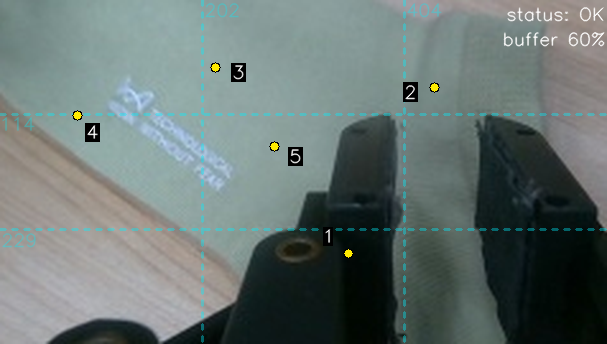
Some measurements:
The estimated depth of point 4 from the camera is 6.6 in.
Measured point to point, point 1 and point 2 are 2.6 in apart.
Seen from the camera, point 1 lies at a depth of 3.1 in.
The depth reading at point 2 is 5.1 in.
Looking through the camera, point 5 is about 5.6 in away.
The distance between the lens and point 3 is 6.3 in.
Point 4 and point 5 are 2.5 in apart.
